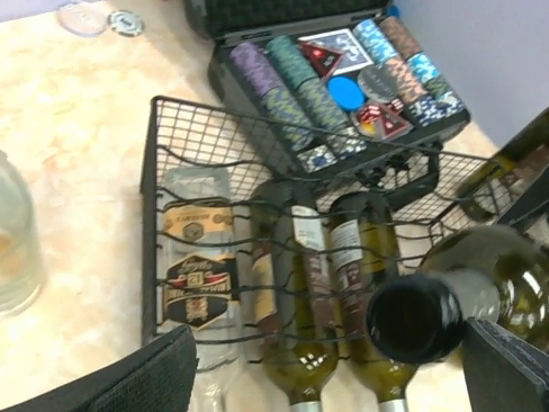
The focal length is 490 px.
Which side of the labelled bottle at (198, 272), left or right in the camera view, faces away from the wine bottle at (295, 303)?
Left.

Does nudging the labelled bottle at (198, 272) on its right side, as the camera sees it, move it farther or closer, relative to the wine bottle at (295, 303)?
Farther.

